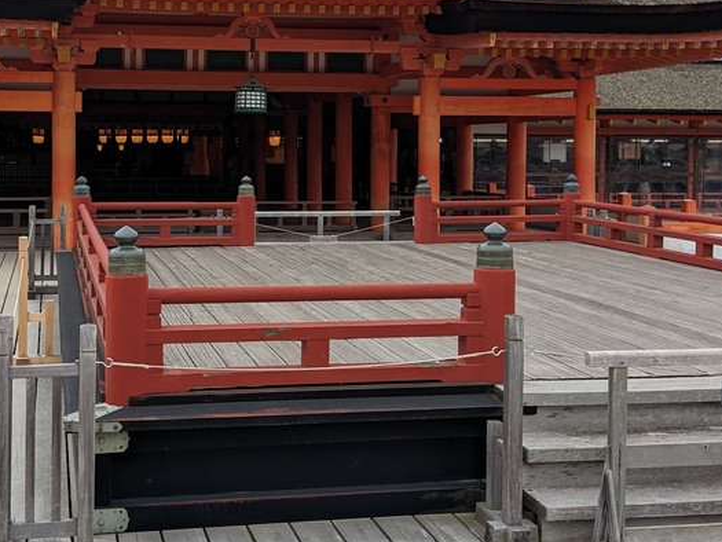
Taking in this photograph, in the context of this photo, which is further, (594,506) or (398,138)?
(398,138)

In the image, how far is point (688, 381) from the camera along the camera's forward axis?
6670 mm

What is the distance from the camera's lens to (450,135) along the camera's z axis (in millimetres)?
26032

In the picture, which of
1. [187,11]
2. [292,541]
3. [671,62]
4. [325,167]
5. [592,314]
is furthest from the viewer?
[325,167]

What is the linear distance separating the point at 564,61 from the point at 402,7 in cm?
378

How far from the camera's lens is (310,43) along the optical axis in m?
16.4

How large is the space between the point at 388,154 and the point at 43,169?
1263 centimetres

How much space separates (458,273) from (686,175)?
2223cm

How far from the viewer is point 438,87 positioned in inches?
663

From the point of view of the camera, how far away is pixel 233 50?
16.6 metres

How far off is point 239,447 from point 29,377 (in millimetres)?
1429

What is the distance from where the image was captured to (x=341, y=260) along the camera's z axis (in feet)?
40.4

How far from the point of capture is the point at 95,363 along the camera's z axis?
15.4 feet

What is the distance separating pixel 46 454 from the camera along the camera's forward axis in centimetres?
597

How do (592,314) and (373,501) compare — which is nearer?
(373,501)

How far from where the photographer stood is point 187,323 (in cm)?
801

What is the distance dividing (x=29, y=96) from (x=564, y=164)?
2050 centimetres

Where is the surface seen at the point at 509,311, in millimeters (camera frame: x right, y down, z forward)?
(951, 253, 6015)

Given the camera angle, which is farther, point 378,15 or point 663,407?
point 378,15

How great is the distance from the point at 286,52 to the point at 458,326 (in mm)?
13175

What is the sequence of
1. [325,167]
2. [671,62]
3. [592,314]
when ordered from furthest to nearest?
[325,167], [671,62], [592,314]

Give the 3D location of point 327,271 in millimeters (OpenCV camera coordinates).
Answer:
(-424, 0, 11164)

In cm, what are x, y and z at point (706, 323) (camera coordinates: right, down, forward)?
(312, 46, 868)
